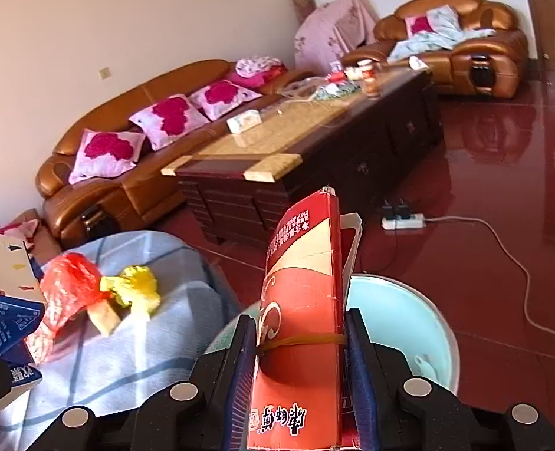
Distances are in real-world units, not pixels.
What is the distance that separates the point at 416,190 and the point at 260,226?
28.71 inches

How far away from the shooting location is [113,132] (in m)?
2.363

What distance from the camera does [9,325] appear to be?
5.21 inches

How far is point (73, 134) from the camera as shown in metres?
2.369

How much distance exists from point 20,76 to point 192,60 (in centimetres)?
161.0

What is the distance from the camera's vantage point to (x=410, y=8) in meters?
2.719

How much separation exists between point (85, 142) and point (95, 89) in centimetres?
66.2

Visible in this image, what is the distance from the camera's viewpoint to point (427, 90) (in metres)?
1.740

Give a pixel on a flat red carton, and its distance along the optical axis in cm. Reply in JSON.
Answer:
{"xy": [299, 333], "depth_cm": 11.1}

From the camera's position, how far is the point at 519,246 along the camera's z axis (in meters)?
1.046

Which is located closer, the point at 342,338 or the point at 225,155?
the point at 342,338

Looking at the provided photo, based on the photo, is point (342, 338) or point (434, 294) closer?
point (342, 338)

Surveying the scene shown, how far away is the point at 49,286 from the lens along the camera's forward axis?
387 millimetres

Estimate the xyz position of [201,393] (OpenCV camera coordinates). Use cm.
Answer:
(-1.8, 3.9, 7.8)

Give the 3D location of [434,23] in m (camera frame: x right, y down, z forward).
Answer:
(1.225, -1.620, 2.384)

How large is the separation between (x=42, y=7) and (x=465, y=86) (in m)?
3.402

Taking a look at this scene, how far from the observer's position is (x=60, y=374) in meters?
0.349

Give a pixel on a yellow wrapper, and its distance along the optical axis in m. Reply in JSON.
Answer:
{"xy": [135, 284], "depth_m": 0.351}

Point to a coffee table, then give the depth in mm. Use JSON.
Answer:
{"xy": [299, 145], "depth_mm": 1243}

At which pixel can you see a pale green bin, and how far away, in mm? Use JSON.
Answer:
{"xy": [424, 333], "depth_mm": 294}

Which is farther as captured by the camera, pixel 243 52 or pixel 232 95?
pixel 243 52
